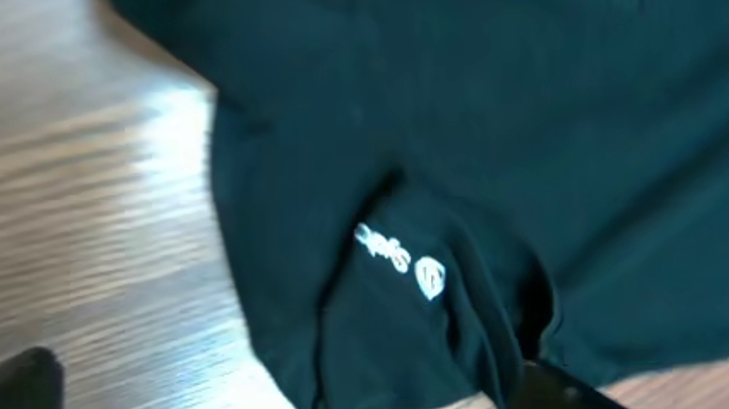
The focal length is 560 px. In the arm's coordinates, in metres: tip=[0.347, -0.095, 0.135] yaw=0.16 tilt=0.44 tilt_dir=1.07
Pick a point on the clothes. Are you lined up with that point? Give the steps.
Clothes: pixel (428, 166)
Spot straight below the gripper: (193, 225)
Gap right in the picture ≈ 0.109 m
Gap up in the picture ≈ 0.023 m
Picture right, in the arm's axes = (cos(yaw), sin(yaw)) = (cos(0.16), sin(0.16)) = (0.987, 0.159)
Picture up, in the arm's axes = (-sin(yaw), cos(yaw)) = (-0.159, 0.987)
Move = gap right × picture right + gap up × picture up = 0.109 × (0.987, 0.159) + 0.023 × (-0.159, 0.987) = (0.104, 0.040) m
Goal = tip + move = (0.347, -0.095) + (0.104, 0.040) = (0.451, -0.055) m
Distance to move = √(0.104² + 0.040²) = 0.111 m
Lined up (within 0.02 m)? 0.111 ≥ 0.02, so no
